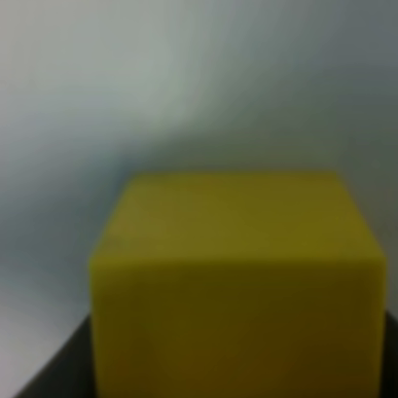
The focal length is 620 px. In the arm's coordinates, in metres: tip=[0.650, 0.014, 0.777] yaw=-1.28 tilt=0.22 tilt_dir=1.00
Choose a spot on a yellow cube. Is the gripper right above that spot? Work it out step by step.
Yellow cube: pixel (236, 298)
Spot straight below the gripper: (219, 331)
Gap right in the picture ≈ 0.004 m
Gap up in the picture ≈ 0.018 m
Picture right, in the arm's axes = (cos(yaw), sin(yaw)) = (cos(-1.28), sin(-1.28)) = (0.287, -0.958)
Picture up, in the arm's axes = (-sin(yaw), cos(yaw)) = (0.958, 0.287)
Move = gap right × picture right + gap up × picture up = 0.004 × (0.287, -0.958) + 0.018 × (0.958, 0.287) = (0.018, 0.001) m
Goal = tip + move = (0.650, 0.014) + (0.018, 0.001) = (0.668, 0.015) m
Distance to move = √(0.018² + 0.001²) = 0.018 m
Lined up (within 0.02 m)? 0.018 < 0.02, so yes
